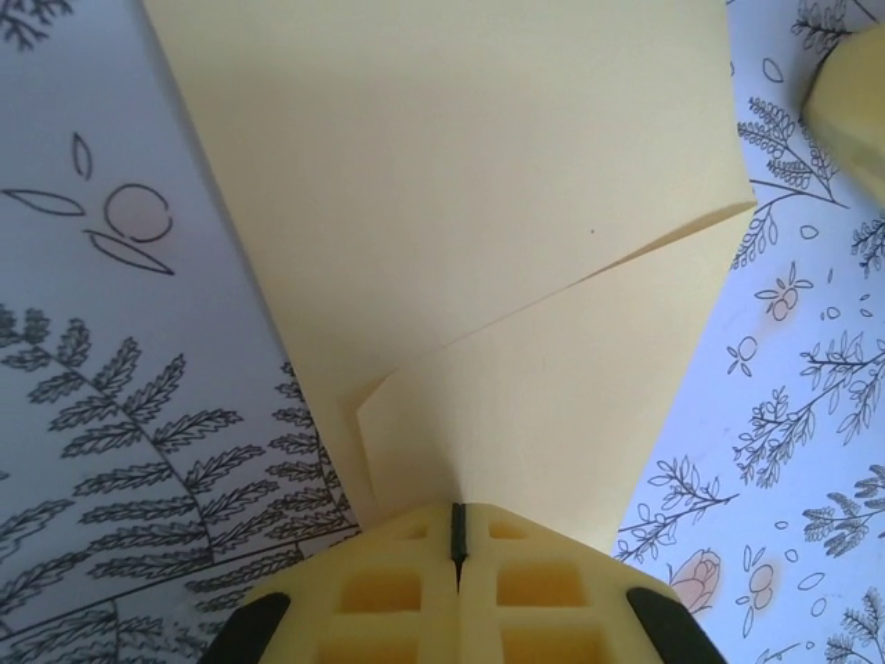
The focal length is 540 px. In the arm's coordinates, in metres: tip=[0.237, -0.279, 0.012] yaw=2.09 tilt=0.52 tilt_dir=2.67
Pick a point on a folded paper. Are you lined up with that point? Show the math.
Folded paper: at (470, 208)
Spot straight below the gripper: (453, 525)
Error right in the picture ≈ 0.003 m
Error up in the picture ≈ 0.054 m
Picture right, in the arm's axes = (cos(yaw), sin(yaw)) = (cos(2.09), sin(2.09)) = (-0.496, 0.868)
Picture up, in the arm's axes = (-sin(yaw), cos(yaw)) = (-0.868, -0.496)
Move = error right × picture right + error up × picture up = 0.003 × (-0.496, 0.868) + 0.054 × (-0.868, -0.496) = (-0.048, -0.024) m
Target = tip + move = (0.237, -0.279) + (-0.048, -0.024) = (0.189, -0.303) m
Length of the move = √((-0.048)² + (-0.024)²) = 0.054 m
Lined up (within 0.02 m)? 0.054 ≥ 0.02, so no
